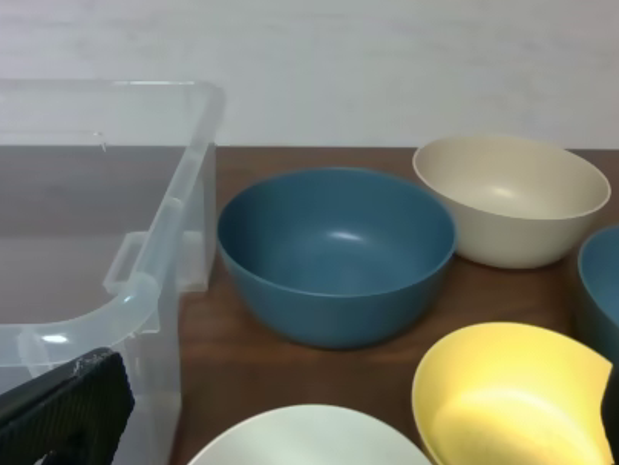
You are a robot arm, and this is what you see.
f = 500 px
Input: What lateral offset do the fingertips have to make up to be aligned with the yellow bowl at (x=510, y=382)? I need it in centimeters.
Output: Right 9.0 centimeters.
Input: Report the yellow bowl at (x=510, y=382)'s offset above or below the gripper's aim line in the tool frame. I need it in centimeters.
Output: Down 14.3 centimeters.
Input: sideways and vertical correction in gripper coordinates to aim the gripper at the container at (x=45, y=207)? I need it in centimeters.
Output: Left 25.4 centimeters, then down 8.9 centimeters.
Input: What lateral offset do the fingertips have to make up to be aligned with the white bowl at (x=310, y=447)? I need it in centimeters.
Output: Left 2.4 centimeters.
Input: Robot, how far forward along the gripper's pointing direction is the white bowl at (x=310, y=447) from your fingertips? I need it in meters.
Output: 0.097 meters.
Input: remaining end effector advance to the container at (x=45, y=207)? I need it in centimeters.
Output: 28.9 centimeters.
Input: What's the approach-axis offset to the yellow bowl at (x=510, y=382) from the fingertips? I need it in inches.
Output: 6.1 inches.
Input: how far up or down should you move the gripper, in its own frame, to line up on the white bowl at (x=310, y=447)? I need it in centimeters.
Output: Down 12.8 centimeters.
